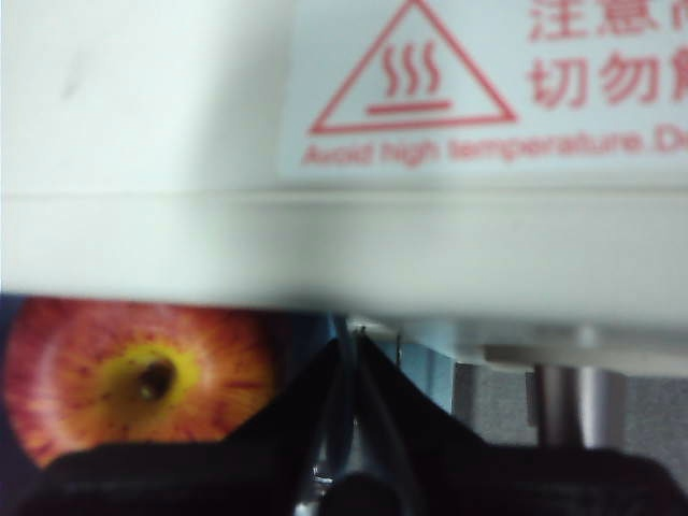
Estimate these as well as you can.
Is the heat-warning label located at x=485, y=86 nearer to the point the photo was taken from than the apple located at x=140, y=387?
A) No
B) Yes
B
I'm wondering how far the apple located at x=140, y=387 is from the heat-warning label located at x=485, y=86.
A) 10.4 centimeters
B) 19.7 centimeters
A
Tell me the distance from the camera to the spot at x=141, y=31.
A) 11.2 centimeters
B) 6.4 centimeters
B
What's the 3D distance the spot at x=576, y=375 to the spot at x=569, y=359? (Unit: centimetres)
0.4 centimeters
